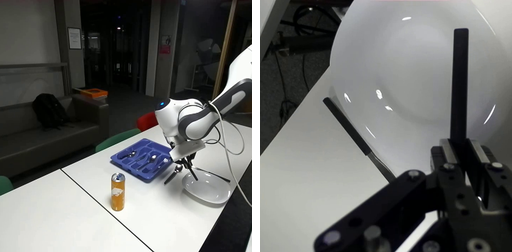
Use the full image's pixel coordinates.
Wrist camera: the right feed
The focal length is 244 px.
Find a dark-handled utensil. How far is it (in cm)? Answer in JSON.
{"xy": [460, 85], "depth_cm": 16.4}
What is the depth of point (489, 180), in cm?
11.7
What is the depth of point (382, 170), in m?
0.397
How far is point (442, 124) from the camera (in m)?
0.311
